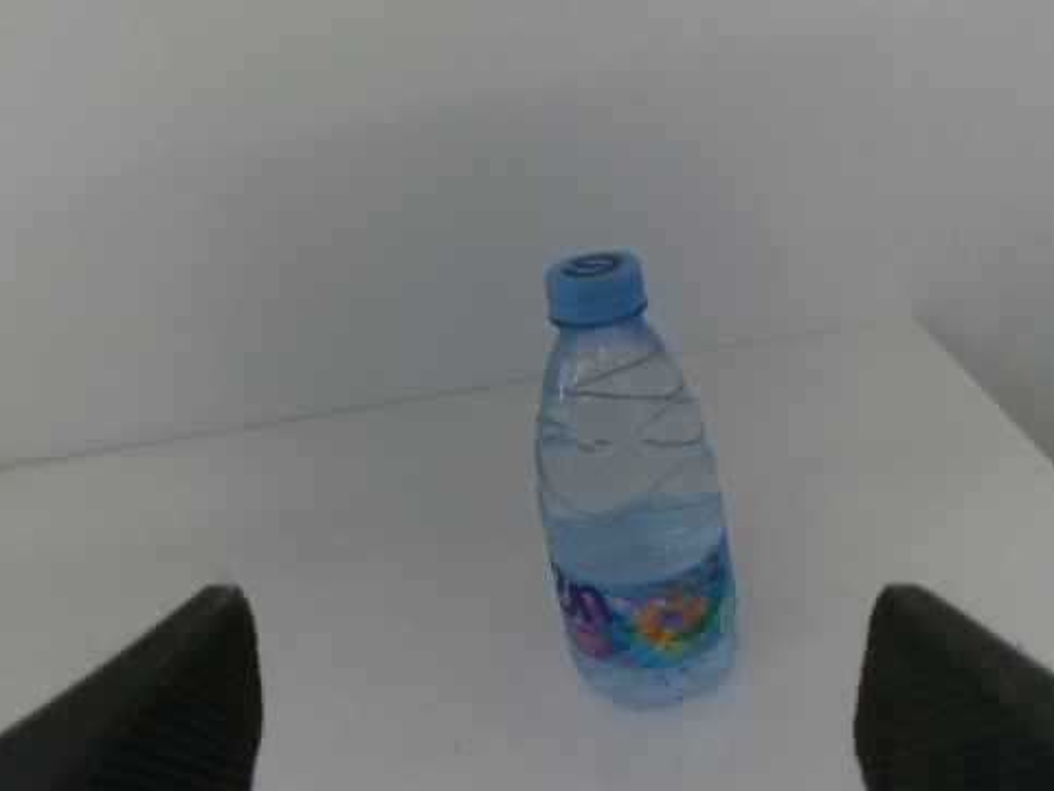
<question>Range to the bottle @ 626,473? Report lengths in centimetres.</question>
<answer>33.1</answer>
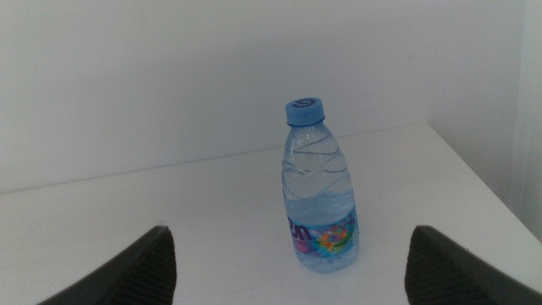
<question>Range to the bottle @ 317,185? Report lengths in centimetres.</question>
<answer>33.3</answer>
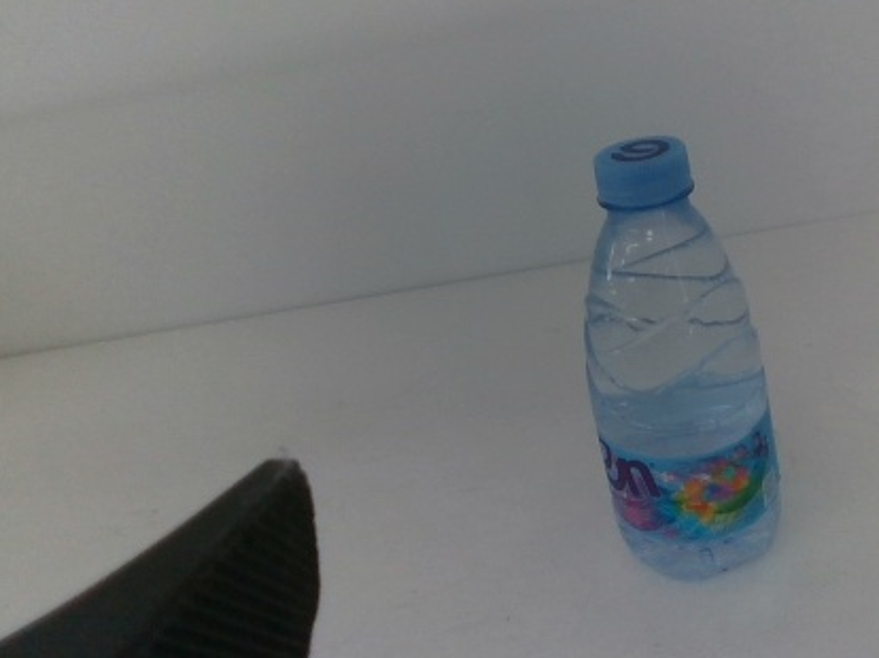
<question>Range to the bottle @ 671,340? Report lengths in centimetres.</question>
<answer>32.9</answer>
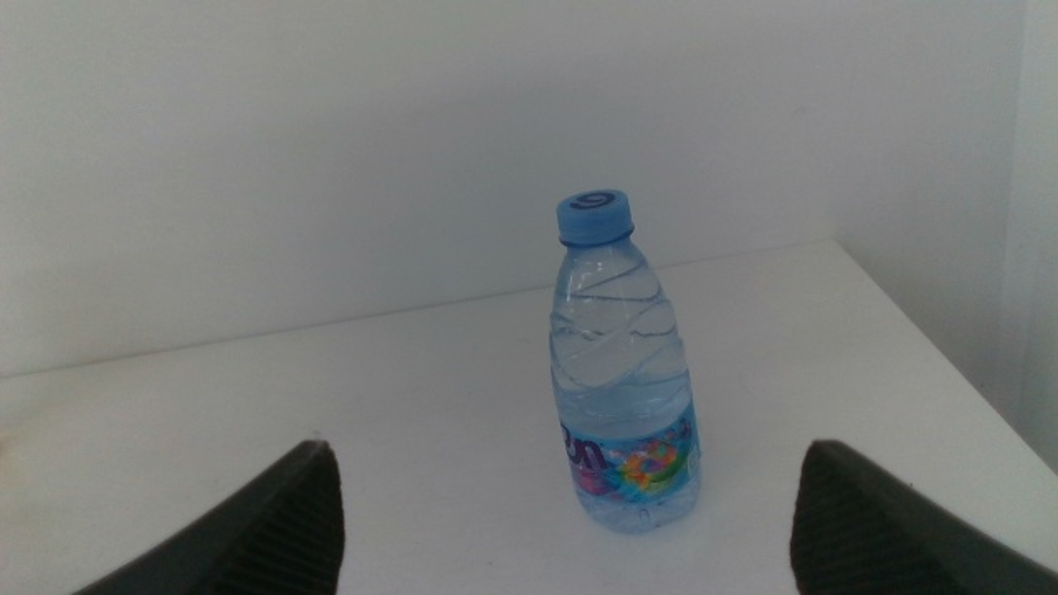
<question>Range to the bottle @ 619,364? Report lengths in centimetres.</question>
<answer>33.2</answer>
